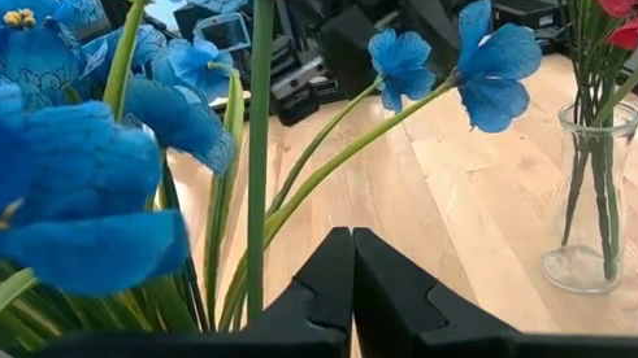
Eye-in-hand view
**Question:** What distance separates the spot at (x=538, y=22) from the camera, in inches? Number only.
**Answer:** 82.3

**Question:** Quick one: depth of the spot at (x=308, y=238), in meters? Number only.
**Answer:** 0.456

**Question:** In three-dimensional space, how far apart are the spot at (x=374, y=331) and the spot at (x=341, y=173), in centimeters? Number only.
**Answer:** 47.9

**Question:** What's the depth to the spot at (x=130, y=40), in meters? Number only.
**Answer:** 0.097

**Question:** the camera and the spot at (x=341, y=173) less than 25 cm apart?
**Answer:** nope

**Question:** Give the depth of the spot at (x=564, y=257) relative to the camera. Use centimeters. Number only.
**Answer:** 34.5

